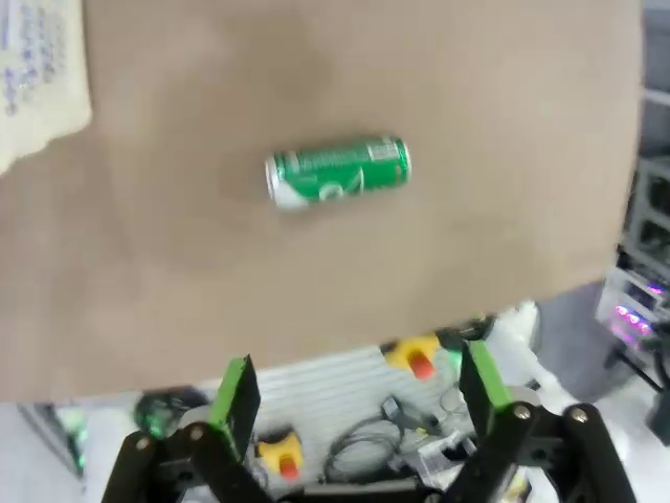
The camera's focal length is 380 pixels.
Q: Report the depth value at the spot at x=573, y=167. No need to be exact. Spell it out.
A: four hundred seventy-five millimetres
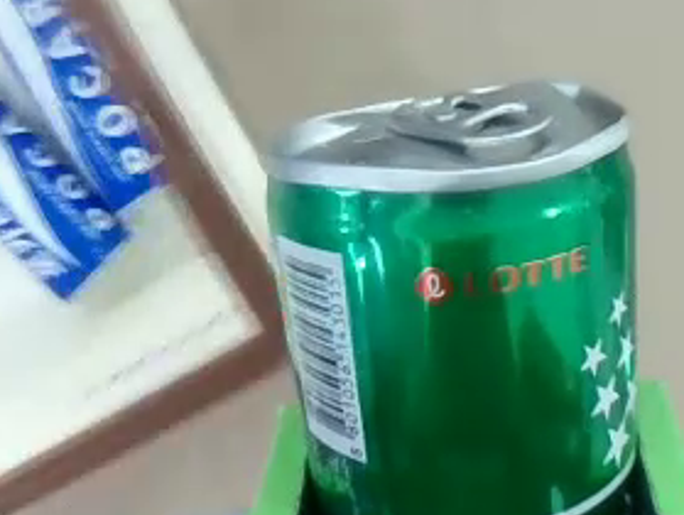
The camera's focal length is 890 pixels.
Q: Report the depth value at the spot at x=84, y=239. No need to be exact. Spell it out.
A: four hundred thirteen millimetres
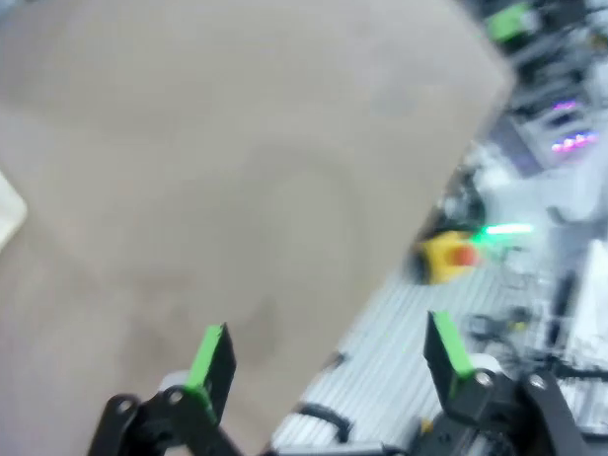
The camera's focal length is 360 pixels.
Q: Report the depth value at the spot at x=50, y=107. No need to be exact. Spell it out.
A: three hundred four millimetres
